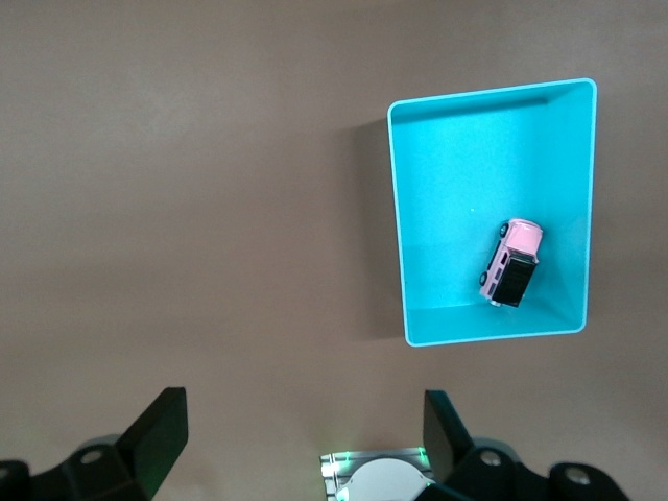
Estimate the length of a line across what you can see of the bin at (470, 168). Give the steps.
Real size ~ 26.0 cm
Edges: (396, 221), (591, 205)
Size in the image = sqrt((591 - 396)**2 + (221 - 205)**2) = 196 px
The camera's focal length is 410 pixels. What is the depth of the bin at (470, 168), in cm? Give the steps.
Distance from the camera = focal length * real size / size in the image = 410 * 26.0 / 196 = 54.4 cm
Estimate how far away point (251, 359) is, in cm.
69.7
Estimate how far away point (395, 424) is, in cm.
71.3
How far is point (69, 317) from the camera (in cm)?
69.6
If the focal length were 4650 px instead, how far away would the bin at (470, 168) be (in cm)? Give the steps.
Distance from the camera = focal length * real size / size in the image = 4650 * 26.0 / 196 = 616.8 cm
